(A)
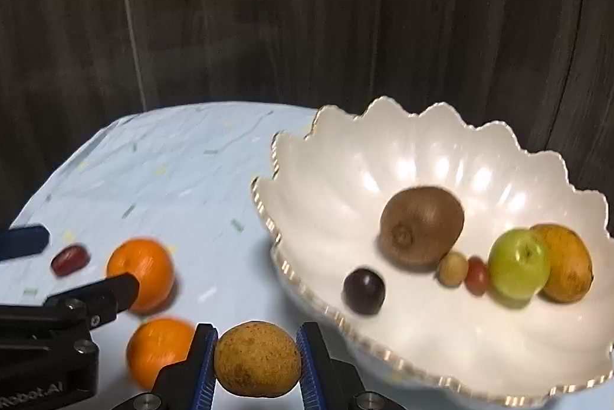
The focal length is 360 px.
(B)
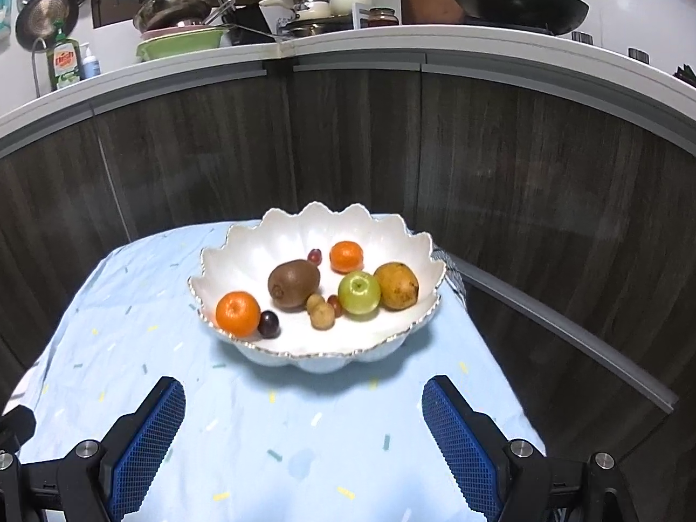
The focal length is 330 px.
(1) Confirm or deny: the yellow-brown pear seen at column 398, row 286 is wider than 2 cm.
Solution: Yes
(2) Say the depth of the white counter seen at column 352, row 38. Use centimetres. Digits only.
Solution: 46.6
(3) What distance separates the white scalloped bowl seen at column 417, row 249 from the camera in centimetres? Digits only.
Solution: 39.3
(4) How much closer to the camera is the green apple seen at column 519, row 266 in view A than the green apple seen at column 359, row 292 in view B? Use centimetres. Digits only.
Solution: 16.3
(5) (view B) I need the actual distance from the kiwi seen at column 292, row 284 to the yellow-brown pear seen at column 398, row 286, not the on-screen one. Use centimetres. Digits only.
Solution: 11.6
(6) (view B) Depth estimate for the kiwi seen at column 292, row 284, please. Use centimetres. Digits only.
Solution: 36.9
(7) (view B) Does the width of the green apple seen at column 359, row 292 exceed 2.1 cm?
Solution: Yes
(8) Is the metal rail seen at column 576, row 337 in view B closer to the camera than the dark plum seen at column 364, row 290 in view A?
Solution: No
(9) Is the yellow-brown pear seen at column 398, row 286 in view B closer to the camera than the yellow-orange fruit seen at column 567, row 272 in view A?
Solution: No
